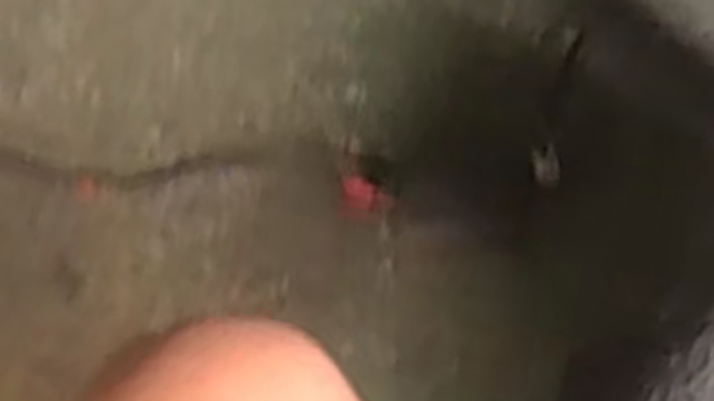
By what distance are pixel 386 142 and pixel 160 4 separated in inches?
10.28

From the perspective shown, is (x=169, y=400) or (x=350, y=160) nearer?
(x=169, y=400)

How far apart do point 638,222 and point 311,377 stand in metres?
0.590

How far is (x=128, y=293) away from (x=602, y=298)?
387mm

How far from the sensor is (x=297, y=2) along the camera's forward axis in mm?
1214

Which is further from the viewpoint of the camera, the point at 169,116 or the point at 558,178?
the point at 169,116

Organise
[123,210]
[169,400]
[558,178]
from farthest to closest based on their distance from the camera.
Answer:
1. [123,210]
2. [558,178]
3. [169,400]

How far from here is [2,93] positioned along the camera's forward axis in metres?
1.219

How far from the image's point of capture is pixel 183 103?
118.7 cm

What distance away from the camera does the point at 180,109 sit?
1.186 metres

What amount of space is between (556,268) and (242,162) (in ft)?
0.930

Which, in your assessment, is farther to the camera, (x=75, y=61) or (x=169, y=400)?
(x=75, y=61)

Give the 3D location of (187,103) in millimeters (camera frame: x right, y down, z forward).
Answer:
(-145, -84, 1185)

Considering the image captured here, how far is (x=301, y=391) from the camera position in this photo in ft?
1.645

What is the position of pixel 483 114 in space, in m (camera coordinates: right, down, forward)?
(0.106, -0.072, 1.122)

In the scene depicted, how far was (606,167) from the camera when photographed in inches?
42.30

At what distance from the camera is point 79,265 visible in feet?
3.779

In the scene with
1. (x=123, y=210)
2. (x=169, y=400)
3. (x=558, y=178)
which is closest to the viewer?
(x=169, y=400)

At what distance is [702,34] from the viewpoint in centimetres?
112.4

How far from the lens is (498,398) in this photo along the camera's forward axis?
1.009 meters

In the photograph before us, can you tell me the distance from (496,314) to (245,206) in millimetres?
233

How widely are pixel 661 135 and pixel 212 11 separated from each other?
1.376 feet

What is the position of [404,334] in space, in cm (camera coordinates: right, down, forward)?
(3.7, 10.3, 105.2)
